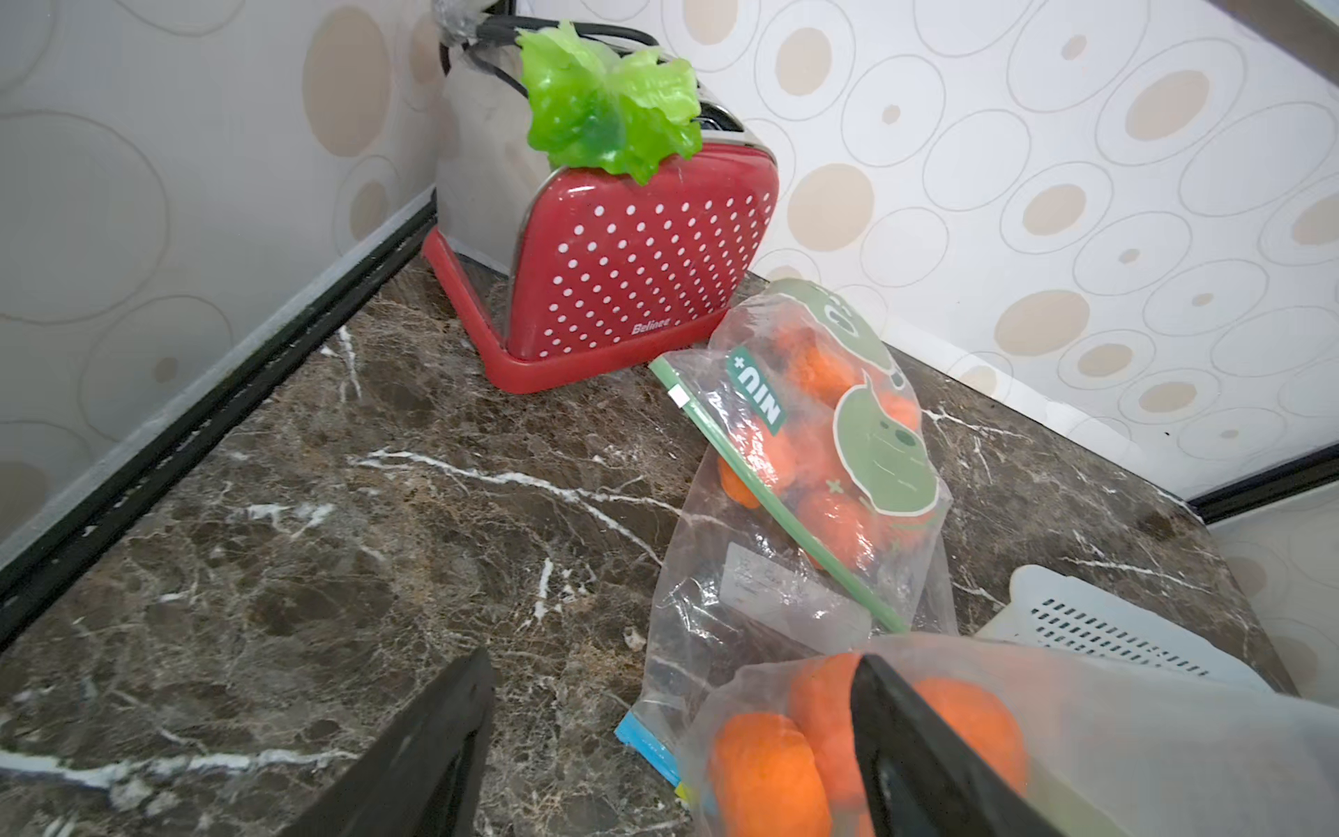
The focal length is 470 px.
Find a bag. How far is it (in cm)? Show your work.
Pixel: (806, 533)
Edges: (682, 511), (940, 526)
Span in the image = sqrt((940 - 682)**2 + (526 - 511)**2) = 258 px
Real span ~ 20.7 cm
Distance from the camera = focal length * real span / span in the image = 470 * 20.7 / 258 = 37.7 cm
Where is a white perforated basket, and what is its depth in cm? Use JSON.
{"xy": [1062, 614], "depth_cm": 36.7}
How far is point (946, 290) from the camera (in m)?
0.642
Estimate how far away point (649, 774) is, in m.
0.288
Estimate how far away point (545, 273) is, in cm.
31.0
